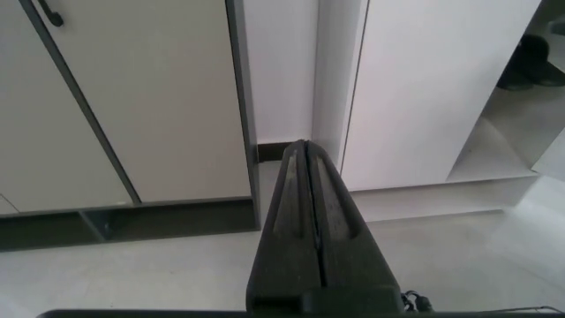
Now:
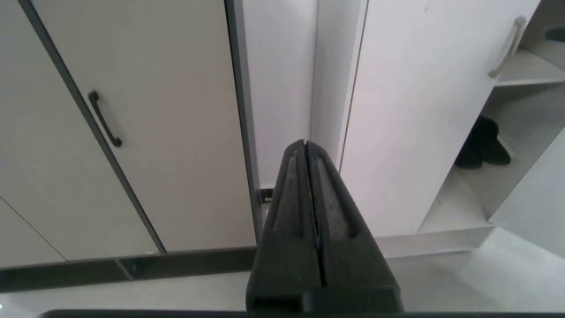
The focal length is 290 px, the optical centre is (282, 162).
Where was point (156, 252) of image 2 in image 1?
[129, 202]
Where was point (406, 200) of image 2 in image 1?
[436, 132]
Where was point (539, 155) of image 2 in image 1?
out of view
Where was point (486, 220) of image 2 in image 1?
[529, 168]
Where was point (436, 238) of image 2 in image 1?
[465, 196]
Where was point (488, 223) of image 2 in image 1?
[531, 172]
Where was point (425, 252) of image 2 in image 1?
[453, 210]
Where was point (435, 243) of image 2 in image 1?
[464, 200]
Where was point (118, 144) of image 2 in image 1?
[59, 23]
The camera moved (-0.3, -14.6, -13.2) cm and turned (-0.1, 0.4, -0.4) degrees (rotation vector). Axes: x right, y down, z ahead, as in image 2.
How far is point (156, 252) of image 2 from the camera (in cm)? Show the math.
Match in image 1: (129, 202)
Lens distortion: small
Corrected for the turn = (129, 202) rotated by (0.1, -0.4, 0.4) degrees = (126, 201)
Parallax in y = 201 - 252 = -51 px
Pixels from centre = 201 - 162 = 39 px
Depth = (focal length × move down - pixels from centre × move ahead) / parallax = (290 × (-14.6) - 39 × (-13.2)) / (-51) = (-4234 - (-514.8)) / (-51) = -3719.2 / (-51) = 72.9 cm
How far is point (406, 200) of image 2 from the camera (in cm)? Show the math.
Match in image 1: (436, 132)
Lens distortion: small
Corrected for the turn = (436, 132) rotated by (0.1, -0.4, 0.4) degrees = (434, 133)
Parallax in y = 133 - 200 = -67 px
Pixels from centre = 133 - 162 = -29 px
Depth = (focal length × move down - pixels from centre × move ahead) / parallax = (290 × (-14.6) - (-29) × (-13.2)) / (-67) = (-4234 - 382.8) / (-67) = -4616.8 / (-67) = 68.9 cm
